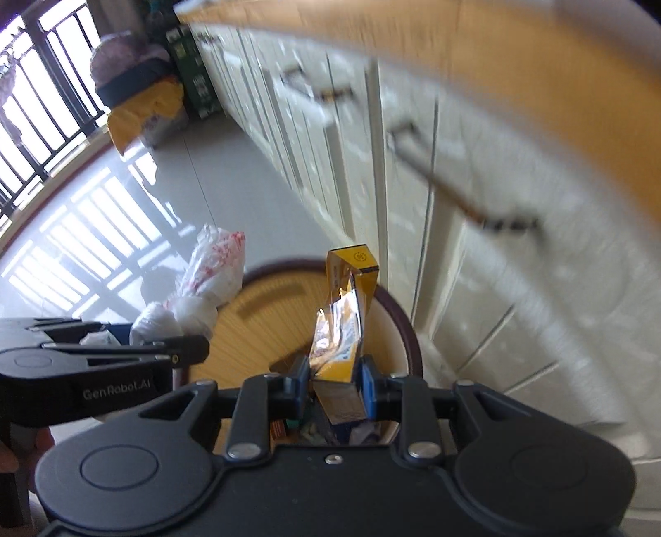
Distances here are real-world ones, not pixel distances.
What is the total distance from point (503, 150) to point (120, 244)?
1.047 m

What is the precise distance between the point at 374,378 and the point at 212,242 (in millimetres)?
176

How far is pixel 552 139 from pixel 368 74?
15.0 cm

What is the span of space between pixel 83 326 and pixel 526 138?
0.269m

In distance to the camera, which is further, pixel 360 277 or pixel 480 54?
pixel 360 277

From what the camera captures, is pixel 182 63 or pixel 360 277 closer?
pixel 360 277

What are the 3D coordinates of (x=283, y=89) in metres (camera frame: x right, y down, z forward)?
(-0.070, -0.255, 0.335)

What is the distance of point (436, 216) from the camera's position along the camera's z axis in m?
0.212

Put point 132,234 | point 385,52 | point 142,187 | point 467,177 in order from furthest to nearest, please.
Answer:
point 142,187, point 132,234, point 467,177, point 385,52

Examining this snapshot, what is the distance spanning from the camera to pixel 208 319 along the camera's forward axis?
0.638 ft

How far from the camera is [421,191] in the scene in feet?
0.689

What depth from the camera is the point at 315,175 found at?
1.404ft

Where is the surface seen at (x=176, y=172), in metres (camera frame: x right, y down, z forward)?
(-0.570, -0.404, 0.929)

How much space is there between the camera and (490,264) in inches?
7.09

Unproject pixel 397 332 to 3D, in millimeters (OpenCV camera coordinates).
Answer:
(56, 43, 284)

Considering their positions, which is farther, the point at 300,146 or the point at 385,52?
the point at 300,146

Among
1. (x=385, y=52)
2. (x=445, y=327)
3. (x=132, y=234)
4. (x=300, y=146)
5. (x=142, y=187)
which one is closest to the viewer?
(x=385, y=52)

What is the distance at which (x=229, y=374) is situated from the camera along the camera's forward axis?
1.196ft

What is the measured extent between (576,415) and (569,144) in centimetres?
18.7

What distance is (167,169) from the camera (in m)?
0.958

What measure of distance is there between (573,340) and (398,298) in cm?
26.7

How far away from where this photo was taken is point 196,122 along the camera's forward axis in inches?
42.92

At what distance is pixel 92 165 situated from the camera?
4.025 feet
